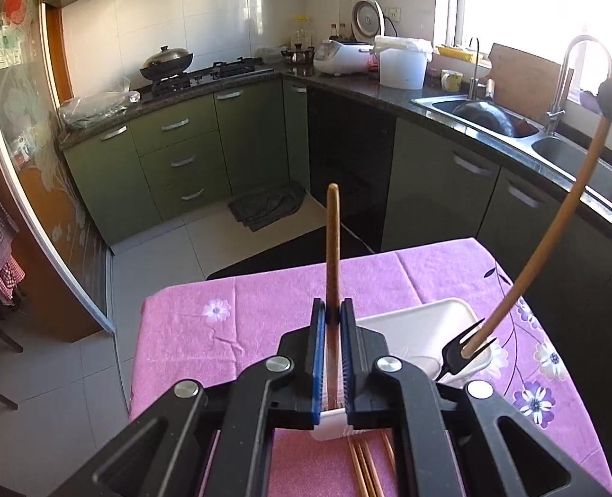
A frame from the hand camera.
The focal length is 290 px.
Camera-to-surface at x=328, y=4 range?
Options: 140.7 cm | 295.7 cm | 66.9 cm | 621.7 cm
140.7 cm
does the surface at x=219, y=27 exceed 400 cm in distance from the camera
Options: No | Yes
No
The surface at x=391, y=332 is how far from the camera?
Options: 19.9 cm | 11.0 cm | 6.1 cm
19.9 cm
In this picture, how far from the camera is the surface at x=107, y=404?
Options: 63.4 cm | 89.4 cm
89.4 cm
Estimate depth: the surface at x=481, y=304.
Options: 36.9 cm | 22.7 cm
36.9 cm
distance from camera to the surface at x=355, y=401?
Options: 18.3 cm | 11.3 cm | 7.0 cm | 4.3 cm
7.0 cm
For this image, determine the depth of the surface at x=252, y=421.
Options: 5.9 cm | 10.1 cm
5.9 cm
What's the distance between the surface at x=107, y=404 and the surface at x=219, y=27?
Options: 222.3 cm | 127.3 cm
222.3 cm
